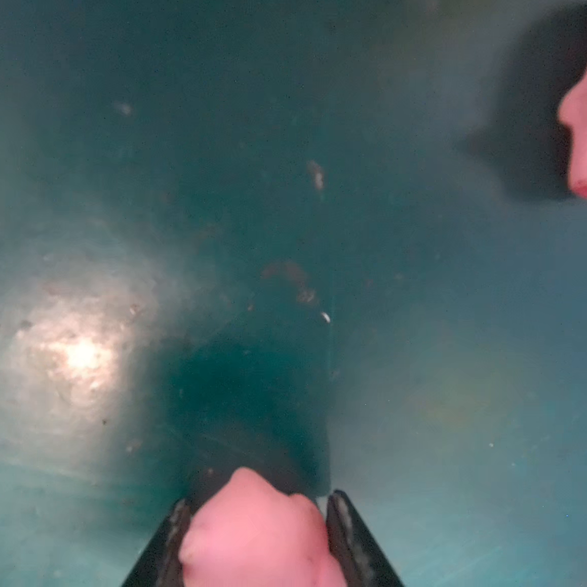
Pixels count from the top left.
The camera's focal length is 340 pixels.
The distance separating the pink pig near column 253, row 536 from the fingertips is 1.3 centimeters.
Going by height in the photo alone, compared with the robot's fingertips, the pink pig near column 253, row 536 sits lower.
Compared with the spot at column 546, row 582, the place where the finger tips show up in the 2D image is higher.
